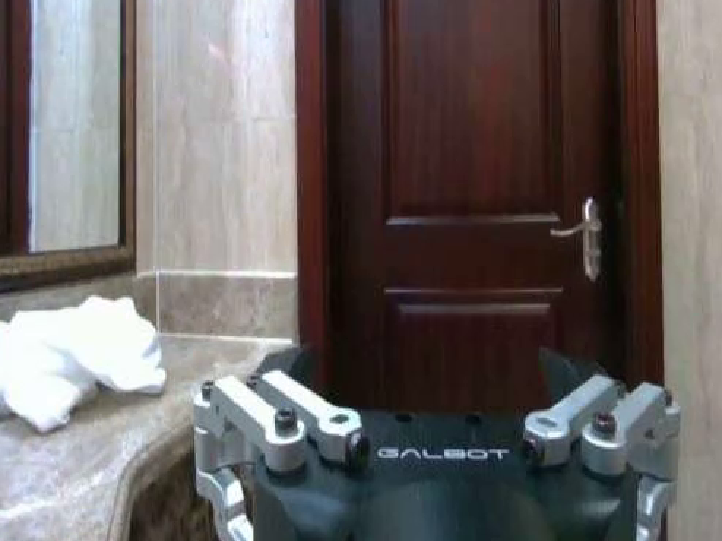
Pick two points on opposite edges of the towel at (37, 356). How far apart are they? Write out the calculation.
Physical span ≈ 17.9 cm
Endpoints: (29, 312), (52, 429)
Span in the image = √((52 - 29)² + (429 - 312)²) = 119 px
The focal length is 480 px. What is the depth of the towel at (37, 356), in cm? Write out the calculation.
Depth = focal length × physical span / span in the image = 480 × 17.9 / 119 = 72.2 cm
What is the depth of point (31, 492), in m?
0.547
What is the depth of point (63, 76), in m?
1.227
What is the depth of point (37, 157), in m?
1.221
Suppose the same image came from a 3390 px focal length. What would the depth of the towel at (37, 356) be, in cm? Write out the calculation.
Depth = focal length × physical span / span in the image = 3390 × 17.9 / 119 = 509.9 cm
